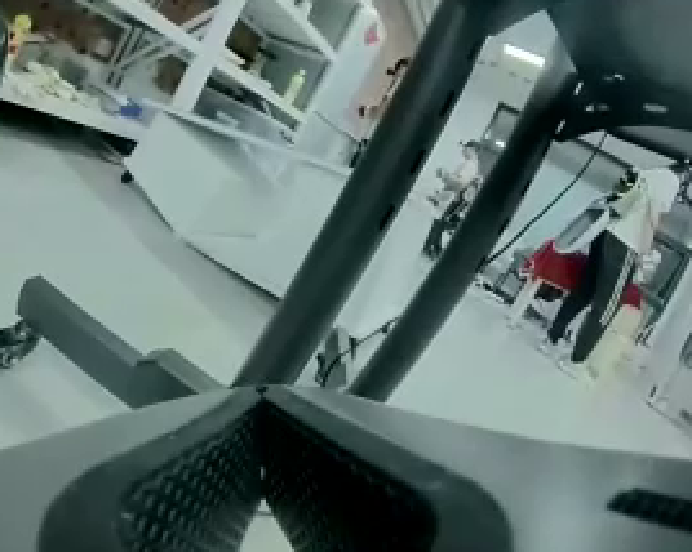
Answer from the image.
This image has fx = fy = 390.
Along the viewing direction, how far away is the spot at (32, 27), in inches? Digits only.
44.0
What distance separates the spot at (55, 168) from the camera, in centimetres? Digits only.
95.1
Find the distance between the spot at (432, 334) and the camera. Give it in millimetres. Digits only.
491
